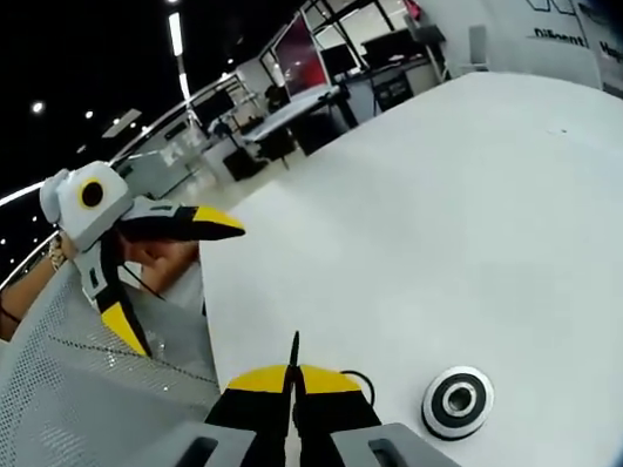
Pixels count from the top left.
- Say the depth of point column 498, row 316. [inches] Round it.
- It's about 5 in away.
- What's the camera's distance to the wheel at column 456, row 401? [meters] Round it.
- Depth: 0.09 m.
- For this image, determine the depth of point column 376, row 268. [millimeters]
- Maybe 218 mm.
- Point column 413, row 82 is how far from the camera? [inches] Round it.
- Roughly 63 in.
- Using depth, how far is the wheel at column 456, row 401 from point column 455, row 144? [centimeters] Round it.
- I get 35 cm.
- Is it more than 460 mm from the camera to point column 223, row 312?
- No.
